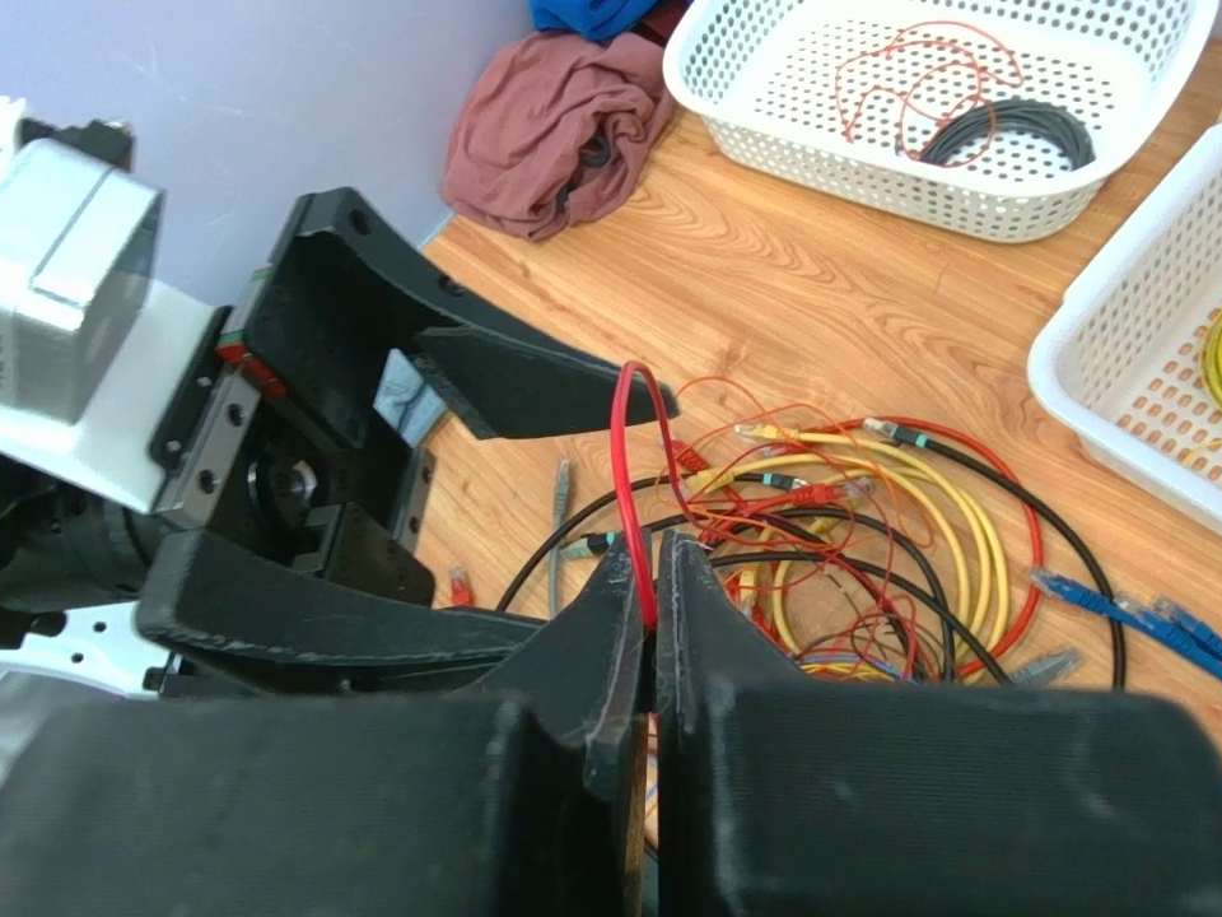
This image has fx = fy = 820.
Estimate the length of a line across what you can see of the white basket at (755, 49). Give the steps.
True size ≈ 29.5 cm
Edge pixels: (704, 120), (1158, 120)
Apparent size = 1158 - 704 = 454 px
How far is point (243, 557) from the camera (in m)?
0.173
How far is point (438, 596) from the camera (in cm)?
59.9
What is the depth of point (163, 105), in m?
0.597
